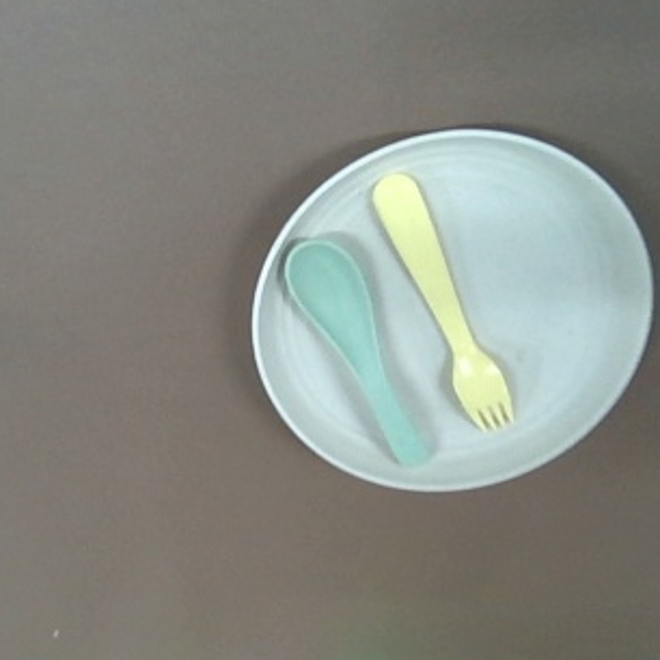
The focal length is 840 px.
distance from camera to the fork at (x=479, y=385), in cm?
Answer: Approximately 45.5 cm
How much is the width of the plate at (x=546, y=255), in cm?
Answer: Approximately 20.3 cm
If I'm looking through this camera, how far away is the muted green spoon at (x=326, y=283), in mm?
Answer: Approximately 427 mm
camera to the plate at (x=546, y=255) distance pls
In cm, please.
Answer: Approximately 42.1 cm
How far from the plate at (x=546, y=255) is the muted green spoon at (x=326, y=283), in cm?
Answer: Approximately 11.2 cm
